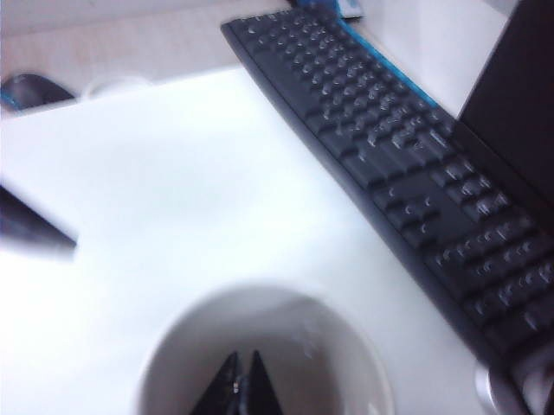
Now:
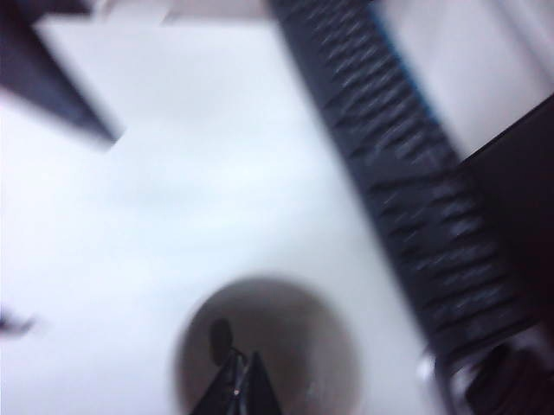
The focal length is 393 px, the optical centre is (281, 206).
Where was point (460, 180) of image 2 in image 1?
[474, 157]
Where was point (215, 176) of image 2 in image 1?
[202, 210]
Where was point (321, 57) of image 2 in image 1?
[294, 76]
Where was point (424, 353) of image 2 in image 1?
[478, 363]
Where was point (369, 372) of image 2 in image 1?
[412, 394]
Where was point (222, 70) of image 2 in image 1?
[199, 112]
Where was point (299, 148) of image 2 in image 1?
[288, 165]
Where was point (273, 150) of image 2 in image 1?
[260, 173]
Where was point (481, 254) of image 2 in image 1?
[519, 229]
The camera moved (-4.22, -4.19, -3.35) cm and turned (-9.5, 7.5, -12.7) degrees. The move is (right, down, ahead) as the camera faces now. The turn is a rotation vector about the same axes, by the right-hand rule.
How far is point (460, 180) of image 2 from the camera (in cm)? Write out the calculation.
Same point in image 1: (474, 157)
Lens distortion: small
Corrected for the turn = (474, 157) rotated by (9.5, -7.5, 12.7) degrees = (431, 131)
Disparity in y = 131 - 180 = -49 px
Pixels from centre = 131 - 206 = -75 px
Depth = (focal length * move down - pixels from centre * move ahead) / disparity = (393 * (-4.19) - (-75) * (-3.35)) / (-49) = (-1646.67 - 251.25) / (-49) = -1897.92 / (-49) = 38.7 cm
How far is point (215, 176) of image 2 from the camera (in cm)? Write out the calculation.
Same point in image 1: (202, 210)
Lens distortion: small
Corrected for the turn = (202, 210) rotated by (9.5, -7.5, 12.7) degrees = (154, 119)
Disparity in x = 154 - 215 = -61 px
Pixels from centre = 154 - 281 = -127 px
Depth = (focal length * move right - pixels from centre * move ahead) / disparity = (393 * (-4.22) - (-127) * (-3.35)) / (-61) = (-1658.46 - 425.45) / (-61) = -2083.91 / (-61) = 34.2 cm
